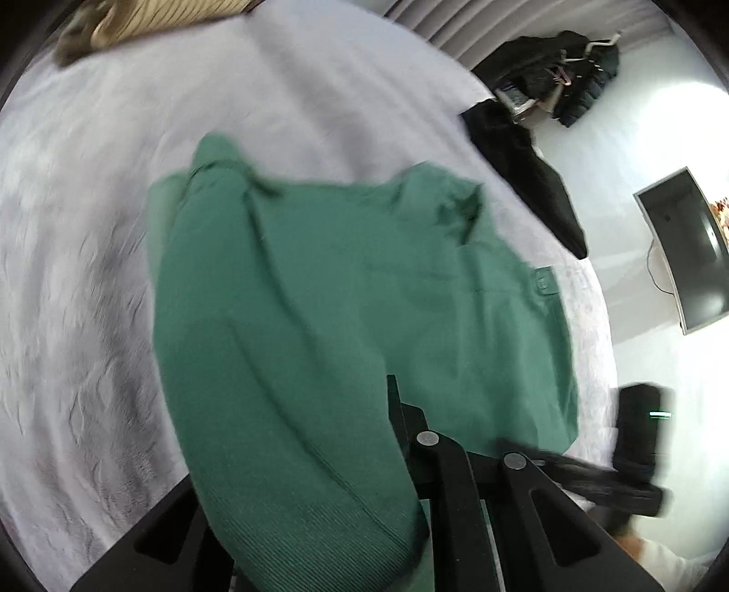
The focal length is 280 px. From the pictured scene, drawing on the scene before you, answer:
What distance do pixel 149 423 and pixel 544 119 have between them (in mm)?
1994

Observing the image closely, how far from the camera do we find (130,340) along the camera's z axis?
13.1 centimetres

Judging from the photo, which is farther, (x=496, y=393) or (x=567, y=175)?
(x=567, y=175)

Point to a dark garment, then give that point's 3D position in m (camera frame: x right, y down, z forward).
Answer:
(524, 150), at (0.337, -0.329, 0.454)

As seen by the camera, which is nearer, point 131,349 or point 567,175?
point 131,349

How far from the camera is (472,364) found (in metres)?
0.24

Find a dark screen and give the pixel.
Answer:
(688, 255)

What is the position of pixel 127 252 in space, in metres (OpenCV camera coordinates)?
(-0.168, -0.039, 0.143)

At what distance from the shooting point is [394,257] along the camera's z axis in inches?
9.47

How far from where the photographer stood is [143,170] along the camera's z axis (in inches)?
6.26

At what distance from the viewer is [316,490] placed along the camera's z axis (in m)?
0.06

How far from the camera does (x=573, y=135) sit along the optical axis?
3.529 feet

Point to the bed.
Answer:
(91, 228)

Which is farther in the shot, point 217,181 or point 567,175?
point 567,175

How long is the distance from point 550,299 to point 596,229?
1329 mm

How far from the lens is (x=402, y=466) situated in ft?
0.24

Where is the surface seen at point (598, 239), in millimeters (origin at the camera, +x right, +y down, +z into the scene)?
(1280, -369, 1112)

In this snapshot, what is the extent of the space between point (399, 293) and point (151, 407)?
0.20 meters

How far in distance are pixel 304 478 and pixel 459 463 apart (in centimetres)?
4.3

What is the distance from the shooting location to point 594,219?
112.5 cm
